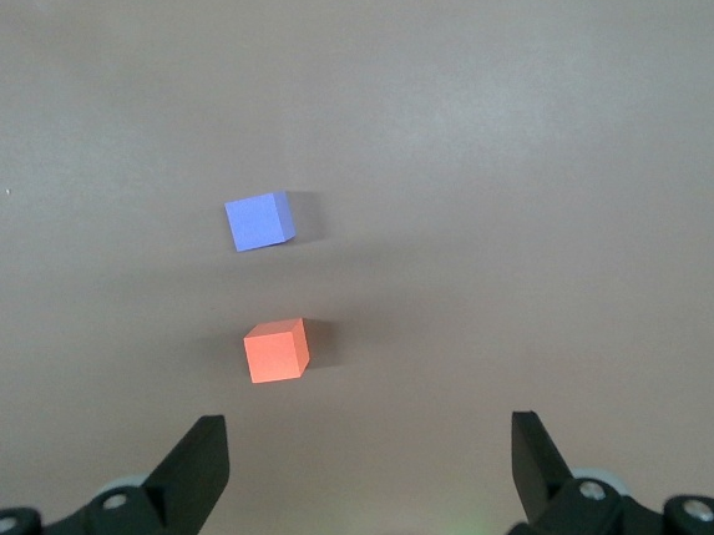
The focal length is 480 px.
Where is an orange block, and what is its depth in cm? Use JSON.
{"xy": [278, 356], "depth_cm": 60.7}
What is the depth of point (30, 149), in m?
0.63
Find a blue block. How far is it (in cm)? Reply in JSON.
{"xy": [262, 221], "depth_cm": 57.2}
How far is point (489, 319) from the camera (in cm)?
65.6
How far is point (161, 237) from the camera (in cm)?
64.5
